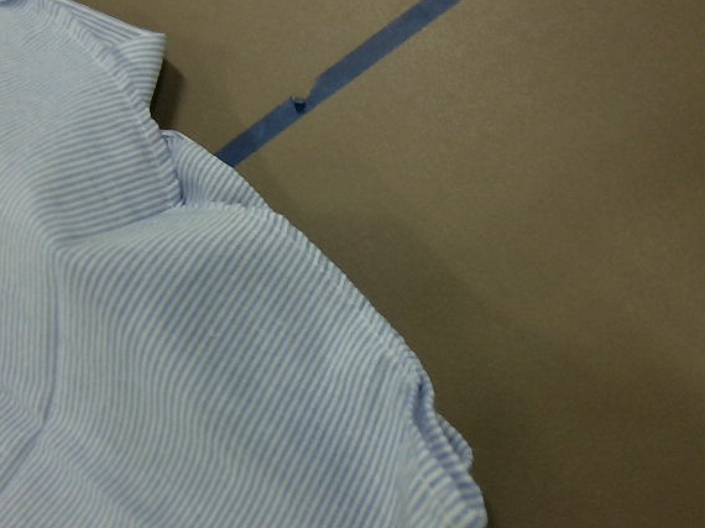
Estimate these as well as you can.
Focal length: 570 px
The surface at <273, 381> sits 16.3 cm from the camera.
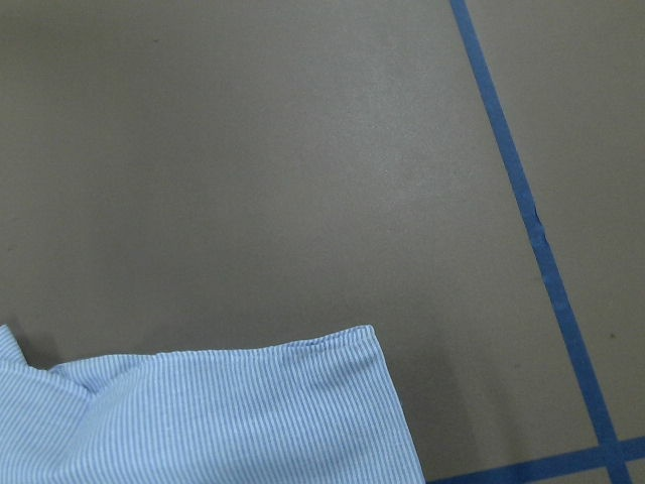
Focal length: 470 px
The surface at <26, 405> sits 25.7 cm from the camera.
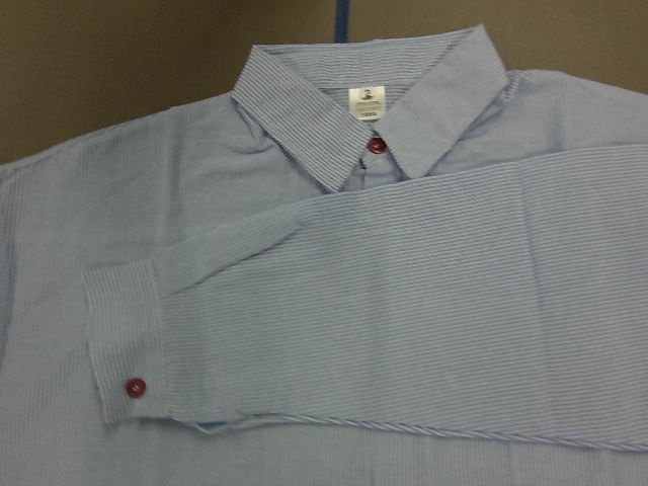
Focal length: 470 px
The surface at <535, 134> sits 32.7 cm from the camera.
